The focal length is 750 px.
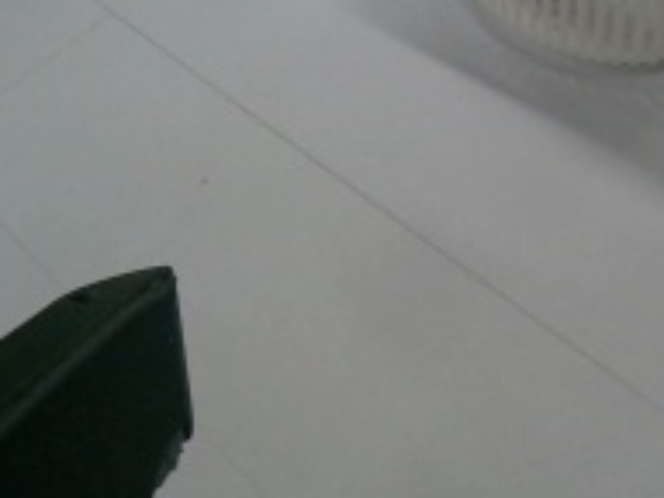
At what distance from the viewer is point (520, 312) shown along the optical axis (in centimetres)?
23.1

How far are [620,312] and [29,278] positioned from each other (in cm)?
20.4

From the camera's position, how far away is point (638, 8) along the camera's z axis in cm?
24.1

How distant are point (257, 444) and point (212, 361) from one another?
3.3 cm

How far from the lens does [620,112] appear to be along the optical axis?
0.261 meters

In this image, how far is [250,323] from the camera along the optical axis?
25.5 centimetres

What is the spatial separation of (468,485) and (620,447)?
0.044 m

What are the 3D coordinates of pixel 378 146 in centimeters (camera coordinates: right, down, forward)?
(1.8, -3.8, 28.1)

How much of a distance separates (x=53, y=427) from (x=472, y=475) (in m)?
0.160

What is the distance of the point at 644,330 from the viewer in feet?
0.710

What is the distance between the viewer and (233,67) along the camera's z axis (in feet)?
1.054

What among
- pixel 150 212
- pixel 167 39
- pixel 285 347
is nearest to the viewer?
pixel 285 347

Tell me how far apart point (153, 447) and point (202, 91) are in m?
0.249

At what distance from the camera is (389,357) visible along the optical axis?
235 mm

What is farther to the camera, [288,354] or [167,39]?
[167,39]

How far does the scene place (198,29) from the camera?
0.339 m

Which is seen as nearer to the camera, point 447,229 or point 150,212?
point 447,229

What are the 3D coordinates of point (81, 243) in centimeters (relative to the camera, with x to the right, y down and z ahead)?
(-8.7, -0.2, 29.1)

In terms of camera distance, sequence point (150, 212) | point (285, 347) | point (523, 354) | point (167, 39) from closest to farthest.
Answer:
point (523, 354) < point (285, 347) < point (150, 212) < point (167, 39)

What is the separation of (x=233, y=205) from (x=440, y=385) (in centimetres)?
10.5

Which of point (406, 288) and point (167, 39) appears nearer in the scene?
point (406, 288)

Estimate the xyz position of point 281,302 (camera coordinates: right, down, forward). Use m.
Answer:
(-0.015, 0.018, 0.256)

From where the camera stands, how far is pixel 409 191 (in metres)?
0.266
